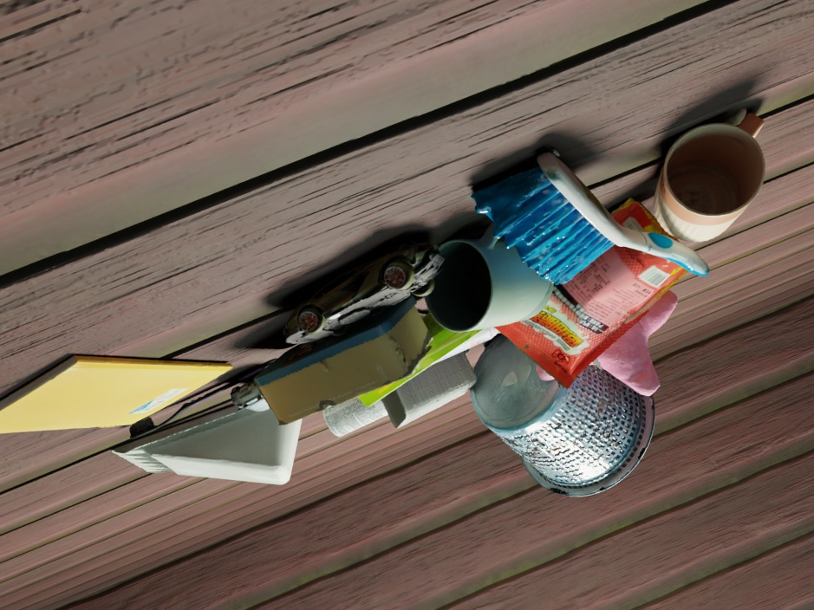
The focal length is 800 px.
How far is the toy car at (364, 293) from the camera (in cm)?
68.9
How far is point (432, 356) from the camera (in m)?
0.826
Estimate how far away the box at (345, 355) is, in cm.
77.2
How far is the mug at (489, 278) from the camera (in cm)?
73.7
